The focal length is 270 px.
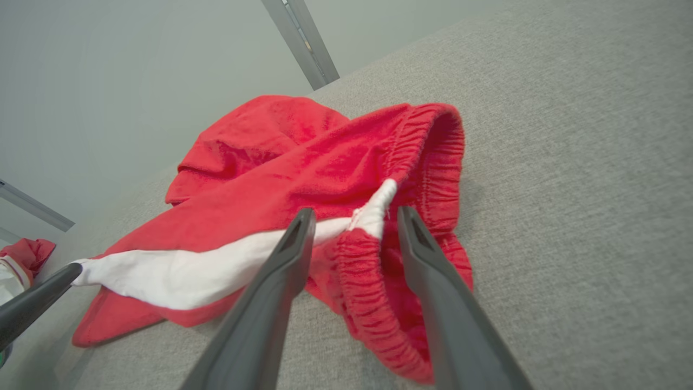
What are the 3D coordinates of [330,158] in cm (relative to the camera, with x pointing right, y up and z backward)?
(-0.7, 1.8, -13.0)

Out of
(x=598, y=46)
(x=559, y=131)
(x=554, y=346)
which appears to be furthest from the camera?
(x=598, y=46)

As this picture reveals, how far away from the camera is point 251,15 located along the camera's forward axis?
55.0 cm

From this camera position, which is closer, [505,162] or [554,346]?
[554,346]

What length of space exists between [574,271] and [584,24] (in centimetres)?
21.2

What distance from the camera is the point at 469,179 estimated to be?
0.149 metres

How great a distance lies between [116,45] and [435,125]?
0.754 metres

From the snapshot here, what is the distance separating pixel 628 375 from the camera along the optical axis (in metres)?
0.082

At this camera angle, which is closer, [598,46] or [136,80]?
[598,46]

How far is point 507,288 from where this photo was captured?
111 millimetres

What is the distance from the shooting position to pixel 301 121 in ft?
0.633

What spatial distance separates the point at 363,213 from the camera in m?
0.097

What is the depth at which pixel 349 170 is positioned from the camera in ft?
0.416

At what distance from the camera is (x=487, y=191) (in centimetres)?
14.1

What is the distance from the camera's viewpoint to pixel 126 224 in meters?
0.321

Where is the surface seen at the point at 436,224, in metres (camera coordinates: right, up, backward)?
(0.040, -0.013, -0.119)

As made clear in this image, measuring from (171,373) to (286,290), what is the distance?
139mm

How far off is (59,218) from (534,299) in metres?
1.280

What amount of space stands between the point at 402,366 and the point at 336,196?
0.069 metres

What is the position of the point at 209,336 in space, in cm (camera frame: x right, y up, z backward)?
(-8.1, -8.4, -15.7)

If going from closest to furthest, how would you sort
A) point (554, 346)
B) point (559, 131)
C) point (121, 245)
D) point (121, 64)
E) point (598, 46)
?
point (554, 346)
point (559, 131)
point (598, 46)
point (121, 245)
point (121, 64)

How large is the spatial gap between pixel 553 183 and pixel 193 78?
0.725 meters

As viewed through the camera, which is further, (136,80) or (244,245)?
(136,80)
